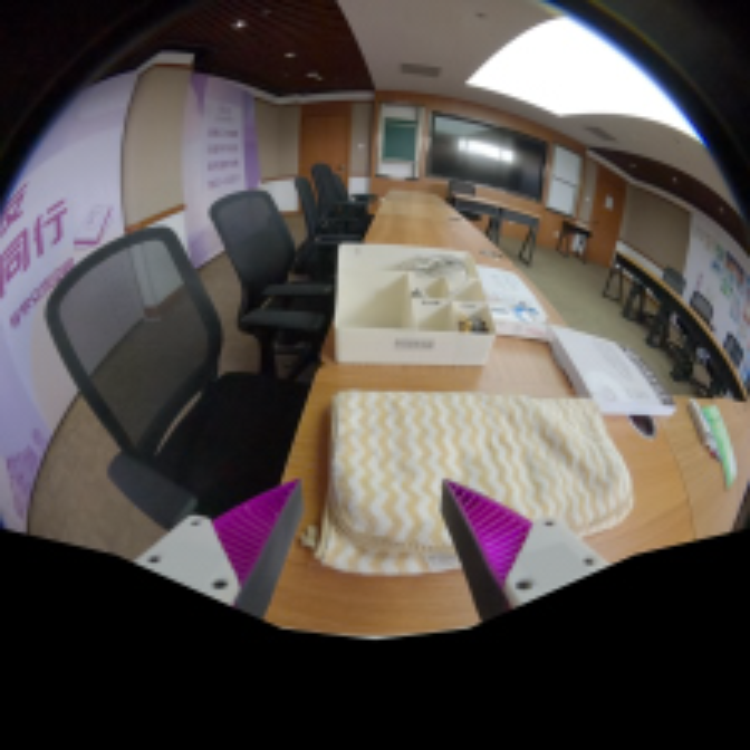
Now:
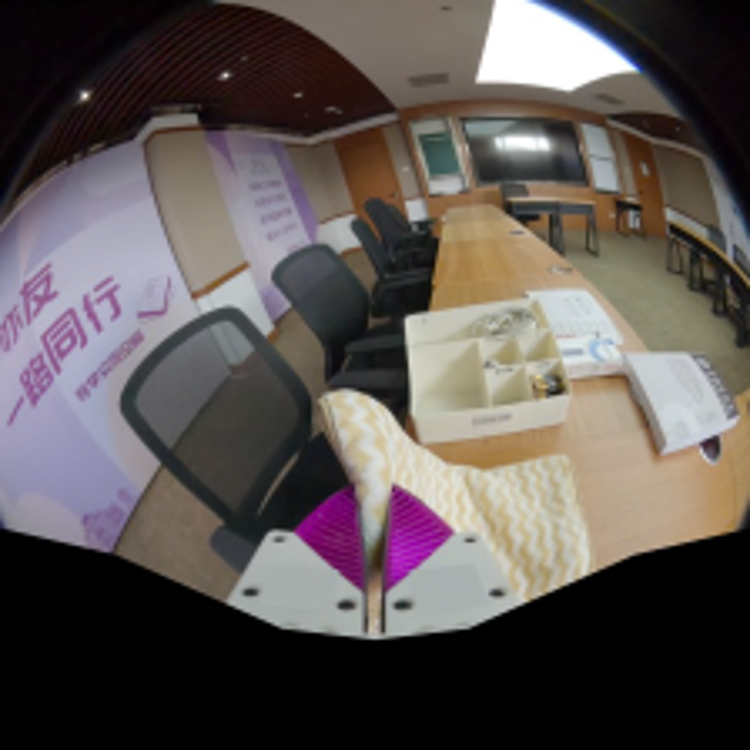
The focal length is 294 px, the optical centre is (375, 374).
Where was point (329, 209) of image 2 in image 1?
[275, 168]
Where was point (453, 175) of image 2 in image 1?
[406, 162]
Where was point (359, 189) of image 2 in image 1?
[309, 155]
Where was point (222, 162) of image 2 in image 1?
[194, 103]
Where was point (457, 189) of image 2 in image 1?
[404, 175]
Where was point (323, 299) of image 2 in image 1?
[251, 241]
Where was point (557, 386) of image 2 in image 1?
[481, 326]
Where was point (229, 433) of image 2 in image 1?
[138, 355]
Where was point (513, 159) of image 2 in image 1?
[472, 161]
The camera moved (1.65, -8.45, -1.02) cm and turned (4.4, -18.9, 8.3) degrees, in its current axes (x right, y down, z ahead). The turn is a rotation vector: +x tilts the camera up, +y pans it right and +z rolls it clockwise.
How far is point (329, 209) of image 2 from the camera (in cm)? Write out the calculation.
Same point in image 1: (275, 168)
Lens distortion: too large to triangulate
Estimated depth: about 481.4 cm
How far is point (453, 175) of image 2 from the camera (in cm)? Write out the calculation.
Same point in image 1: (406, 162)
Lens distortion: too large to triangulate
Estimated depth: about 417.8 cm
